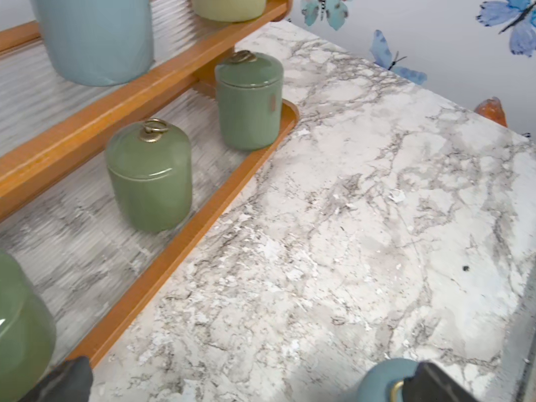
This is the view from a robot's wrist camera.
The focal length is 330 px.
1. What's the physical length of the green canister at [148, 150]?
Best guess, 9.7 centimetres.
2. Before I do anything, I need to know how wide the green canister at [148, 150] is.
My estimate is 6.8 centimetres.
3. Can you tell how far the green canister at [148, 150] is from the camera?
I'd estimate 28.5 centimetres.
